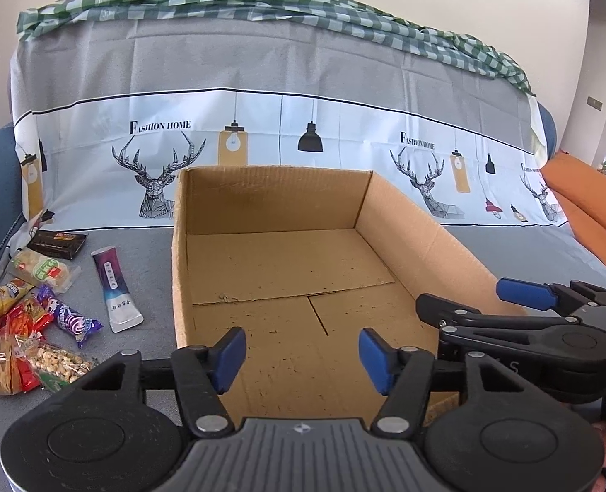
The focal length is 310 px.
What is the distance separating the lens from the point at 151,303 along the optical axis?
1.106 feet

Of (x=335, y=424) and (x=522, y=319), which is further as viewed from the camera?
(x=522, y=319)

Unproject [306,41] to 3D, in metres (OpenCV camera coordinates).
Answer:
(0.008, -0.451, 0.571)

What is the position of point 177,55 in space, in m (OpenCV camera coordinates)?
(-0.249, -0.383, 0.492)

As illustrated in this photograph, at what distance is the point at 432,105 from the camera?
732mm

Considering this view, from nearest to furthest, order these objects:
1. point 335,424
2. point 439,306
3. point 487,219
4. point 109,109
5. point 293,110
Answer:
point 335,424
point 439,306
point 109,109
point 293,110
point 487,219

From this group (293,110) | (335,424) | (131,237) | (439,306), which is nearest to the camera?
(335,424)

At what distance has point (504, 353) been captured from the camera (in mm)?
104

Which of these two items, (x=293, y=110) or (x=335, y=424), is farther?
(x=293, y=110)

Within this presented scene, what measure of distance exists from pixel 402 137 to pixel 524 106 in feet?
2.348

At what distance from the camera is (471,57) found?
2.444ft

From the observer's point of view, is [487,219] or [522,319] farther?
[487,219]

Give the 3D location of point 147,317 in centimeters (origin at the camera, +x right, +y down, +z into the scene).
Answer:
(-18.1, 8.1, 31.8)

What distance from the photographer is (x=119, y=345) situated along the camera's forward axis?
277 millimetres

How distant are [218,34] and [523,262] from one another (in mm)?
827

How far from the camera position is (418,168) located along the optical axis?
2.413 ft

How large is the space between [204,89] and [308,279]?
438mm

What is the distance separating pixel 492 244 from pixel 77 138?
92.2 cm

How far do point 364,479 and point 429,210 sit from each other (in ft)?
2.352

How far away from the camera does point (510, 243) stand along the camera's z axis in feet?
2.132

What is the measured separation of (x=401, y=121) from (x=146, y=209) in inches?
24.35

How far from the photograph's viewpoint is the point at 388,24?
23.84 inches

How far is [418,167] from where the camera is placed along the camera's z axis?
2.413 ft
